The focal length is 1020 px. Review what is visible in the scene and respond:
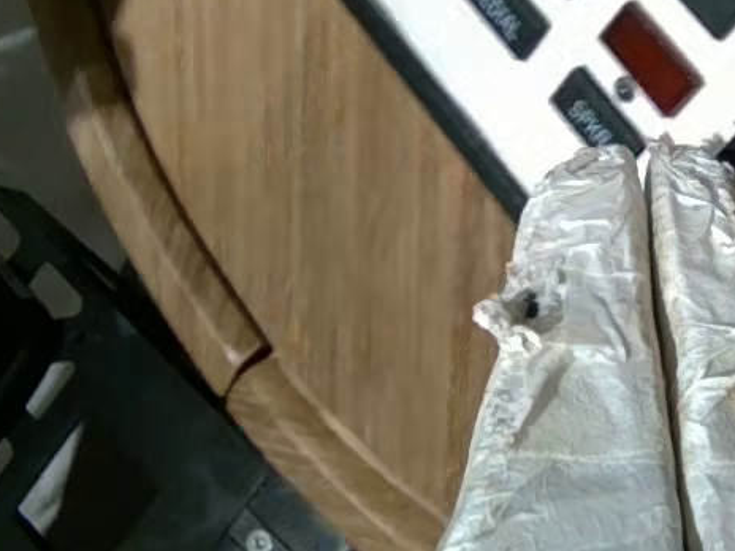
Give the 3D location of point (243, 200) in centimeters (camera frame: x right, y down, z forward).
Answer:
(-2.8, -1.8, 24.5)

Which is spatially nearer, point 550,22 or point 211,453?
point 550,22

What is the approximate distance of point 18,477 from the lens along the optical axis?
507 millimetres

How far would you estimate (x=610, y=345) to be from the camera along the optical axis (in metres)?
0.088

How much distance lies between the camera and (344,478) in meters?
0.230

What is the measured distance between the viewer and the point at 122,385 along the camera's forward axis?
0.485 meters

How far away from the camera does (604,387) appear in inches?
3.33

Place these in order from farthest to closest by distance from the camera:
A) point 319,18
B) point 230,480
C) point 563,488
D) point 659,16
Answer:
point 230,480
point 319,18
point 659,16
point 563,488

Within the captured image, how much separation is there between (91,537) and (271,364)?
0.275 metres

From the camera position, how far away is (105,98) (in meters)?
0.267

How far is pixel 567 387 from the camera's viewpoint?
0.085 m

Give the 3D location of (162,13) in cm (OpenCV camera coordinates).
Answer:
(-4.7, -6.2, 25.1)

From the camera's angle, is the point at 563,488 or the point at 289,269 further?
the point at 289,269

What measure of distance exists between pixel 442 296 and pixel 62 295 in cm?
33.6

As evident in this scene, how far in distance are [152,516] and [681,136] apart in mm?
382

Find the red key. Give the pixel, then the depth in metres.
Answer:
(653,59), 0.130 metres

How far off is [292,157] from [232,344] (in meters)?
0.047

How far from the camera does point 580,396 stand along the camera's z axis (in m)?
0.084
